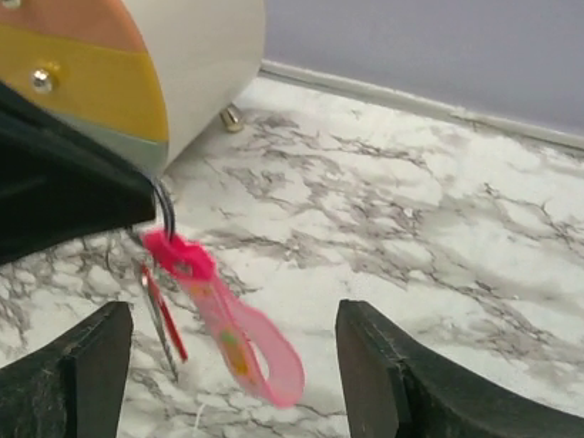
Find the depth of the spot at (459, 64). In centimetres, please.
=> 61.5 cm
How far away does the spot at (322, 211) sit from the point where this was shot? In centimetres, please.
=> 53.1 cm
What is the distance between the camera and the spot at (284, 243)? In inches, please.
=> 19.9 in
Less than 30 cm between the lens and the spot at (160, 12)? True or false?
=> false
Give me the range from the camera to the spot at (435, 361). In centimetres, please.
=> 10.0 cm
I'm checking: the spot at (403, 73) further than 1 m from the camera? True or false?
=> false
